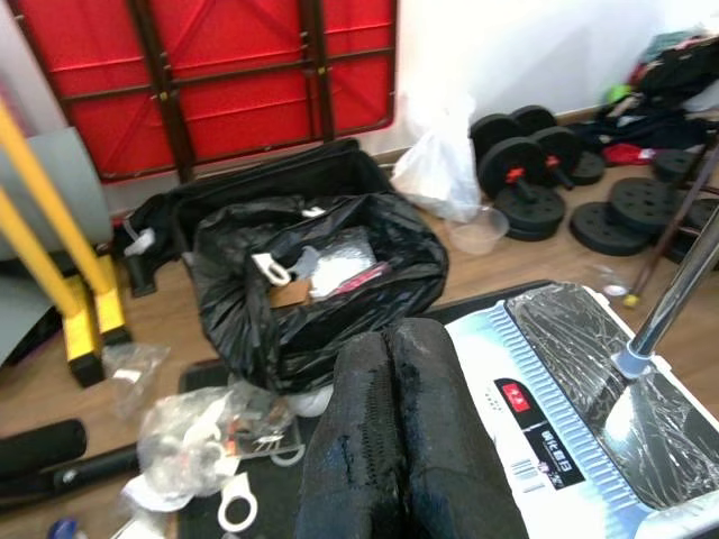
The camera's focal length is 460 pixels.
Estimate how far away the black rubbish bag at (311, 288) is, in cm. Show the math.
True size ~ 47.4 cm
Endpoints: (200, 311), (447, 262)
Size in pixels = sqrt((447 - 200)**2 + (311 - 262)**2) = 252 px
Depth = focal length * true size / size in pixels = 460 * 47.4 / 252 = 86.5 cm
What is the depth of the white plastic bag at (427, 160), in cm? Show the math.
True size ~ 21.6 cm
Endpoints: (397, 163), (473, 158)
Size in pixels = sqrt((473 - 397)**2 + (163 - 158)**2) = 76 px
Depth = focal length * true size / size in pixels = 460 * 21.6 / 76 = 130.7 cm
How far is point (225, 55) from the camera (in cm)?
107.7
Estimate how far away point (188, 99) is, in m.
1.105
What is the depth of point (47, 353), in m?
1.038
